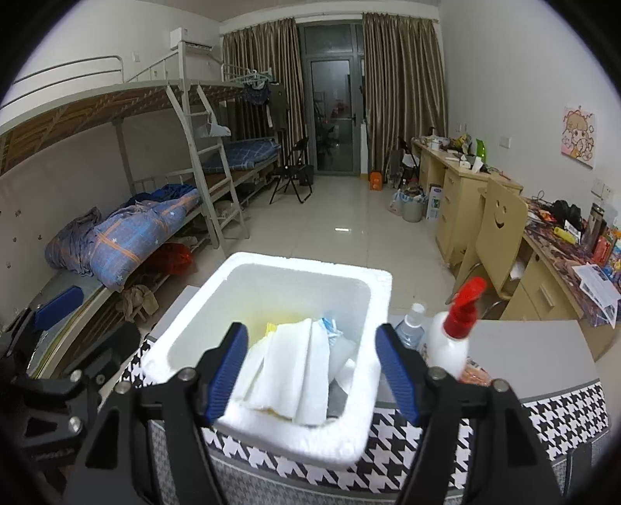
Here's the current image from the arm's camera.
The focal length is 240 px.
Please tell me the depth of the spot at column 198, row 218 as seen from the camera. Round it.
around 87 in
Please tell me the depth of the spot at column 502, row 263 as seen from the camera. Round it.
around 30 in
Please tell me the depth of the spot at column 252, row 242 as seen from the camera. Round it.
around 81 in
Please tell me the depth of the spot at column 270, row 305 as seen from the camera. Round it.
around 11 in
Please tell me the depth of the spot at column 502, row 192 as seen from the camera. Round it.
around 29 in
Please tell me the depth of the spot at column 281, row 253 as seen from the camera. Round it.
around 75 in
